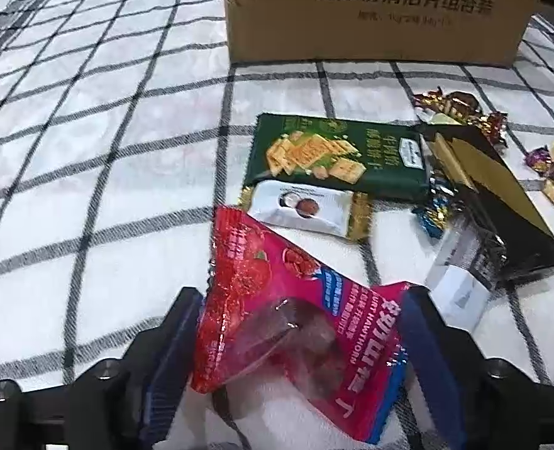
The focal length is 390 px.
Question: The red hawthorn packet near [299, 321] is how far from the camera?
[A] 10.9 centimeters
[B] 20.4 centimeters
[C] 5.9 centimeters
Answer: A

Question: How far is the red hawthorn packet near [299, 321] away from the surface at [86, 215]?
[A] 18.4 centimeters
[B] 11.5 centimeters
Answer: B

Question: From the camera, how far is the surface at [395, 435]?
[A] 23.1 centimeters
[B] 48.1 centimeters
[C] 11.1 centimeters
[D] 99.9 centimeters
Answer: C

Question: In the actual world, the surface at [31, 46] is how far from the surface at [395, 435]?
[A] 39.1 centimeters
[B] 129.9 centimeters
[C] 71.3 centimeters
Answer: A

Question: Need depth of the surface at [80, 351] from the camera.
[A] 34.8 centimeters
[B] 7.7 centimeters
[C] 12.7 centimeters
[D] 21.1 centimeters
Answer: C

